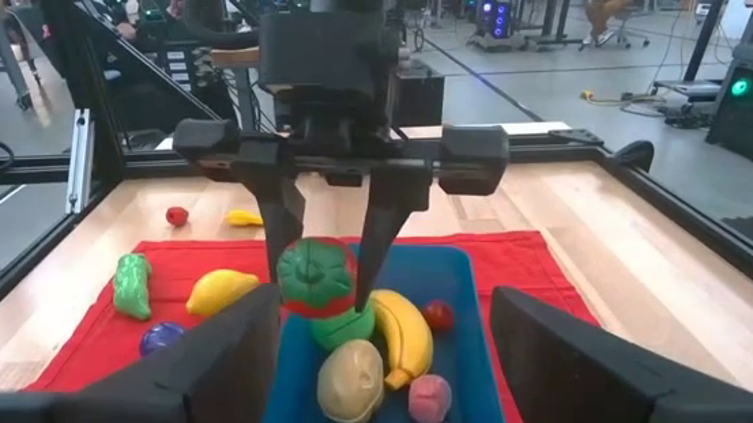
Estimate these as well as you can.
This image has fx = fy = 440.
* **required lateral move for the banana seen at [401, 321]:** right
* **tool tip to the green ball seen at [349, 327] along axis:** 182 mm
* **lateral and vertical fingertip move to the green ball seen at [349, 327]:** 7 mm left; 114 mm down
